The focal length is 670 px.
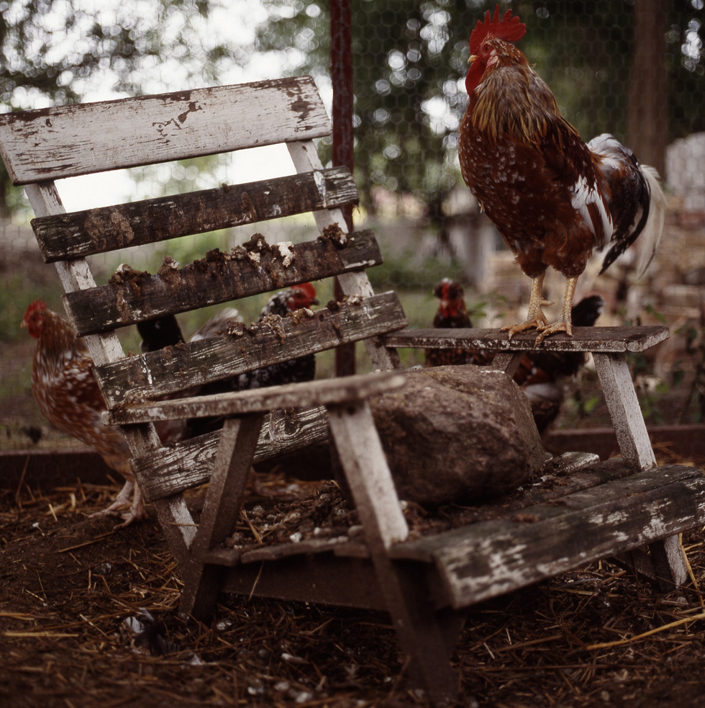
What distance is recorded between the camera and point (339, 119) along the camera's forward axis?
3.00 metres

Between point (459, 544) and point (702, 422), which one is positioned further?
point (702, 422)

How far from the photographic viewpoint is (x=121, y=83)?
4189 millimetres

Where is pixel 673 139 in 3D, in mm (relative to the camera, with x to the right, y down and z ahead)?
(2735, -1825, 5661)

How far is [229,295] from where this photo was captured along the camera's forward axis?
2162 millimetres

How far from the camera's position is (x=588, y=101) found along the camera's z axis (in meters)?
5.40

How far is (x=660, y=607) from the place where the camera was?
200cm

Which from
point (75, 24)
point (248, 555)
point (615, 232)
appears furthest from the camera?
point (75, 24)

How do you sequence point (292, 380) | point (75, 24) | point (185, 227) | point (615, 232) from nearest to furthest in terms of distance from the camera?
1. point (185, 227)
2. point (615, 232)
3. point (292, 380)
4. point (75, 24)

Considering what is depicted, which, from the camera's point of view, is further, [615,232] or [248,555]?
[615,232]

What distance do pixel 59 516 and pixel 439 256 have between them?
193 inches

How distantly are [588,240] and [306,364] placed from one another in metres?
1.42

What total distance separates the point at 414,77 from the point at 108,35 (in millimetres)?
2566

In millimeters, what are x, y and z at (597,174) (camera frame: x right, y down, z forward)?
(901, -659, 2453)

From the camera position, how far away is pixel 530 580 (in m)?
1.45

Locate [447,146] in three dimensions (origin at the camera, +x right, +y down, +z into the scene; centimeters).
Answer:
(74, -161, 520)

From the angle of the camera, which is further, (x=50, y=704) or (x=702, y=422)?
(x=702, y=422)

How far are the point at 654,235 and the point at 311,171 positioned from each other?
151 cm

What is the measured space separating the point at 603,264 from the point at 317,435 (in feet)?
4.62

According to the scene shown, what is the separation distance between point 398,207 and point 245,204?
406 cm

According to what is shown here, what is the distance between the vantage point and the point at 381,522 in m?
1.42

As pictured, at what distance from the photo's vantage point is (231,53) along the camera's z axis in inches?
173

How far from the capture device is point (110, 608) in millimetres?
2031
